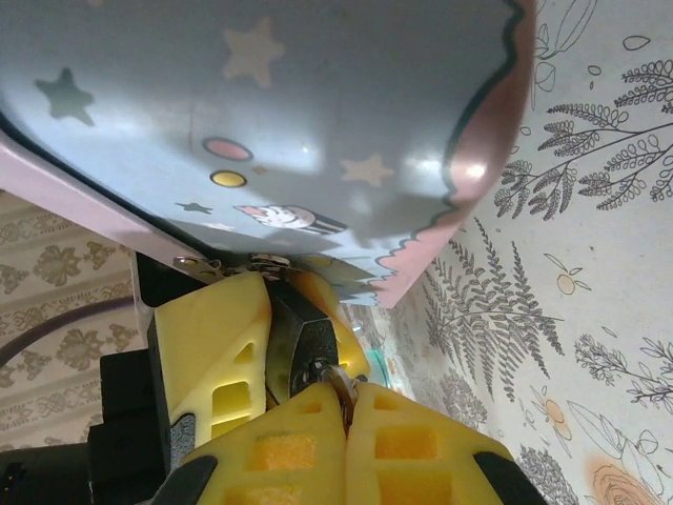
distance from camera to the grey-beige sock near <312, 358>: grey-beige sock not visible
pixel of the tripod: tripod not found
tilted pastel tin position in the image: <263, 126>
